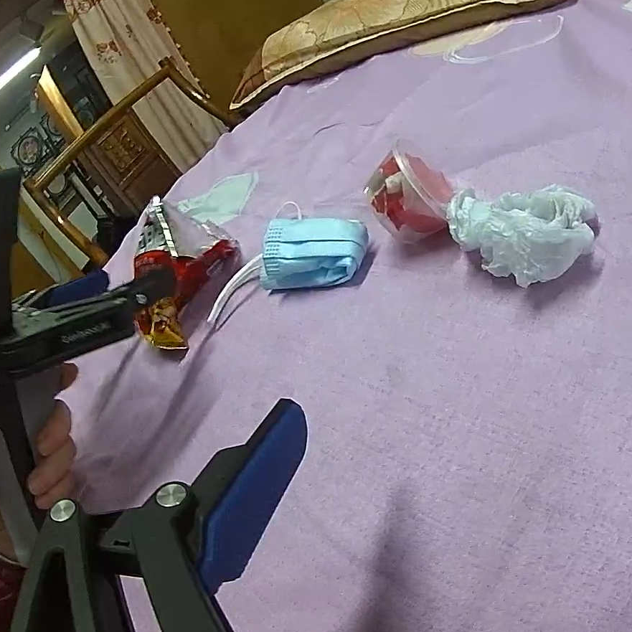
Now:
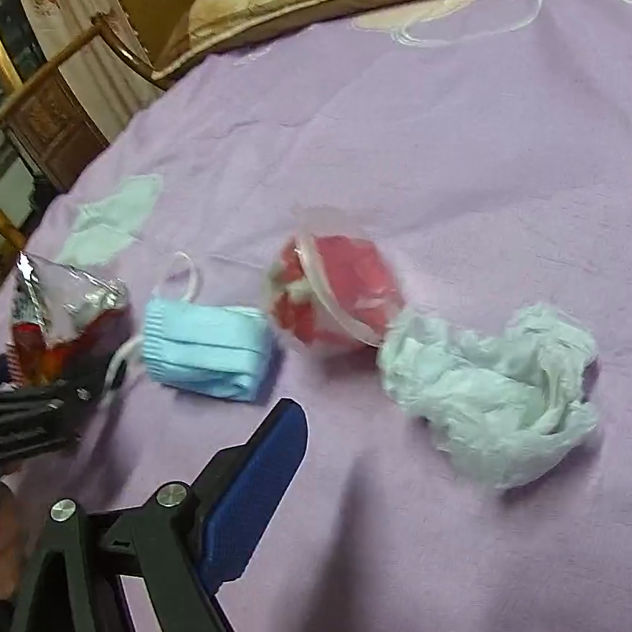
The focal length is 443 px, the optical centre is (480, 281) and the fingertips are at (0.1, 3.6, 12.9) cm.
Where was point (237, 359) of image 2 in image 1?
[342, 247]
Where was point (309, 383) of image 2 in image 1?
[395, 264]
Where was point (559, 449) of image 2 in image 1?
[568, 242]
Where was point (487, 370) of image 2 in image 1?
[518, 211]
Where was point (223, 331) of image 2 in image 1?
[331, 230]
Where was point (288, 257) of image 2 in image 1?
[385, 167]
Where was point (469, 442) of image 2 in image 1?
[503, 231]
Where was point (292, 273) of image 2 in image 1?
[390, 173]
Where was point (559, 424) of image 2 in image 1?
[565, 229]
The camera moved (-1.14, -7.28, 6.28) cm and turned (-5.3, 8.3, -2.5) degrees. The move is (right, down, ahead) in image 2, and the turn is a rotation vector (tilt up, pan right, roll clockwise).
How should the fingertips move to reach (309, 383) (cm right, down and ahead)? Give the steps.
Match in image 1: (395, 264)
Lens distortion: large, but it mostly cancels out here
Corrected for the turn = (395, 264) rotated by (5.3, -8.3, 2.5) degrees = (327, 216)
Shift in y = 216 - 383 = -167 px
Pixels from centre = 216 - 281 = -65 px
Depth = (focal length × move down - pixels from centre × move ahead) / shift = (443 × (-7.28) - (-65) × 6.28) / (-167) = (-3225.04 - (-408.2)) / (-167) = -2816.84 / (-167) = 16.9 cm
Right of the camera ≈ -7.0 cm
Down from the camera ≈ 4.2 cm
From the fingertips = (right, down, depth) - fingertips = (-7.0, 4.2, 16.9) - (0.1, 3.6, 12.9) = (-7.1, 0.6, 4.0) cm
Between the fingers? no
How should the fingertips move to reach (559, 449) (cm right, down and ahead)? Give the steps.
Match in image 1: (568, 242)
Lens distortion: small
Corrected for the turn = (568, 242) rotated by (5.3, -8.3, 2.5) degrees = (506, 204)
Shift in y = 204 - 449 = -245 px
Pixels from centre = 204 - 281 = -77 px
Depth = (focal length × move down - pixels from centre × move ahead) / shift = (443 × (-7.28) - (-77) × 6.28) / (-245) = (-3225.04 - (-483.56)) / (-245) = -2741.48 / (-245) = 11.2 cm
Right of the camera ≈ 2.1 cm
Down from the camera ≈ 4.5 cm
From the fingertips = (right, down, depth) - fingertips = (2.1, 4.5, 11.2) - (0.1, 3.6, 12.9) = (2.0, 0.9, -1.7) cm
Between the fingers? maybe
